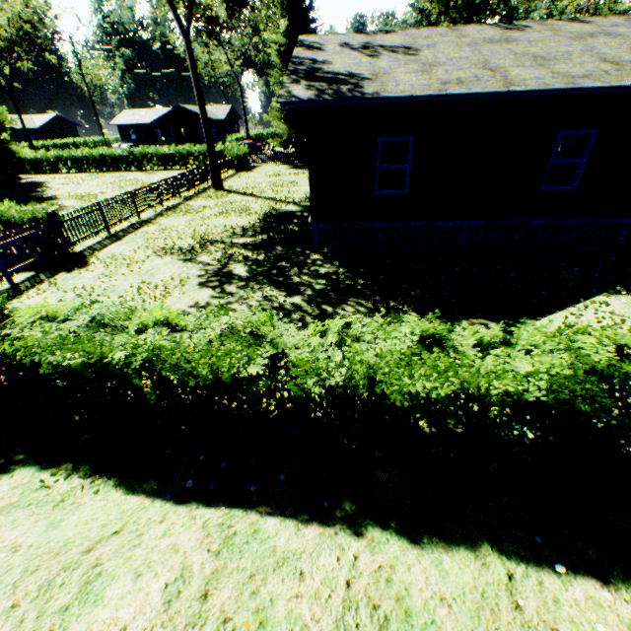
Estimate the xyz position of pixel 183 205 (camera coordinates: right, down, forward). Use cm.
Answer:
(-780, -651, 1869)

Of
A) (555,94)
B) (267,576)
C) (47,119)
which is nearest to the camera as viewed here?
(267,576)

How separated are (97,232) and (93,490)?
12.9m

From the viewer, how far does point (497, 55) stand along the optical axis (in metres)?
9.12

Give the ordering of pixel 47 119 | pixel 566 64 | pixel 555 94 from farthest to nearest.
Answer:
1. pixel 47 119
2. pixel 566 64
3. pixel 555 94

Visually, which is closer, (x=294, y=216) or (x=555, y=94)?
(x=555, y=94)

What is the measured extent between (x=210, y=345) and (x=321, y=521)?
2.50 m

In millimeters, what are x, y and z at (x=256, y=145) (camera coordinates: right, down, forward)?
(-8123, -23550, 43688)

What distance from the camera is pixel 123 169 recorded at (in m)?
34.8

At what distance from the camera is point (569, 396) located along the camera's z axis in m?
3.29

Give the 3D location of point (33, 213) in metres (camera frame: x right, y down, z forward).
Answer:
(-9.74, -3.52, 10.88)

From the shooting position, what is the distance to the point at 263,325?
14.3 feet

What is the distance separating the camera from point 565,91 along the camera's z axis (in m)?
7.39

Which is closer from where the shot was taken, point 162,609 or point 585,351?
point 162,609

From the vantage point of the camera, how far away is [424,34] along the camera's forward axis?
11203mm

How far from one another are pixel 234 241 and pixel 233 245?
0.60 meters

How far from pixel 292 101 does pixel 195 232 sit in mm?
7913

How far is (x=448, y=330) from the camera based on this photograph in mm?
4051

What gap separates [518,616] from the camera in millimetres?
2896

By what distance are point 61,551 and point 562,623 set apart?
466 cm

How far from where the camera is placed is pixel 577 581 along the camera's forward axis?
317 cm

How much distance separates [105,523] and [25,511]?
943mm
